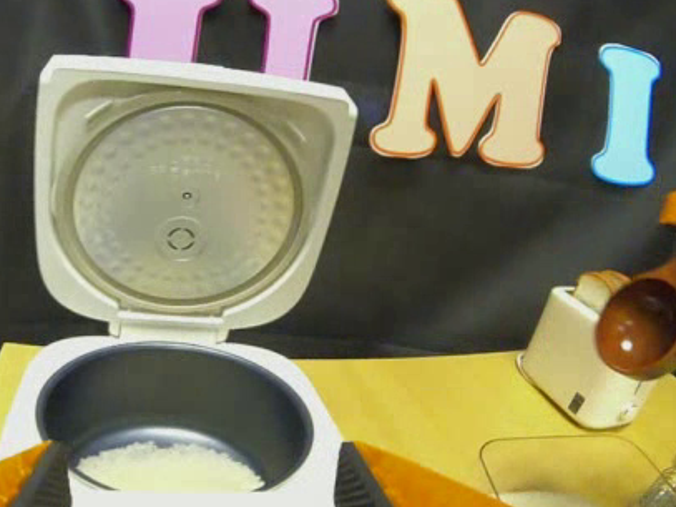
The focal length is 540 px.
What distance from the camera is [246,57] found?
2.301 ft

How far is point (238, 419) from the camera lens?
0.451 meters

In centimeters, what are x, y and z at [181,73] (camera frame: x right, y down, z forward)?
(-10.2, -13.9, 32.9)

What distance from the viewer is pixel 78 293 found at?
401mm

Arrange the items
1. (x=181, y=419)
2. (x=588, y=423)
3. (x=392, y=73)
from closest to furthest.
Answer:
1. (x=181, y=419)
2. (x=588, y=423)
3. (x=392, y=73)

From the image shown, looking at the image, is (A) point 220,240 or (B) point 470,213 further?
(B) point 470,213

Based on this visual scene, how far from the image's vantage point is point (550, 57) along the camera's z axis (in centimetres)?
78.7

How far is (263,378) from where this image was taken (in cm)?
43.1

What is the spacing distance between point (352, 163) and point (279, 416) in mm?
490

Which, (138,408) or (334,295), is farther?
(334,295)

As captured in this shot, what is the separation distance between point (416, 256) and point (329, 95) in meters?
0.543

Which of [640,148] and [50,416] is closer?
[50,416]

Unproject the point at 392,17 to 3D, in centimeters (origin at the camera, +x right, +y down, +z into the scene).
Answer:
(9.8, -38.7, 71.3)

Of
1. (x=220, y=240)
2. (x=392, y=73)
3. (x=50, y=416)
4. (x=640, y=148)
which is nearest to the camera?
(x=50, y=416)

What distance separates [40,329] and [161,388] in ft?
1.202

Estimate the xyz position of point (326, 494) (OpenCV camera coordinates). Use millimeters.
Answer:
(1, 162, 287)

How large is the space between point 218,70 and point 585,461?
0.660 m

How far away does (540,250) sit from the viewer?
3.009ft

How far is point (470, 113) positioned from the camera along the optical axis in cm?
79.3

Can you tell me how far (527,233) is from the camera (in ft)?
2.953

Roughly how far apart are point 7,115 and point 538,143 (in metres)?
0.821

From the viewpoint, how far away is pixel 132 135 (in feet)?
1.138

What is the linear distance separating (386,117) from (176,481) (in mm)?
616
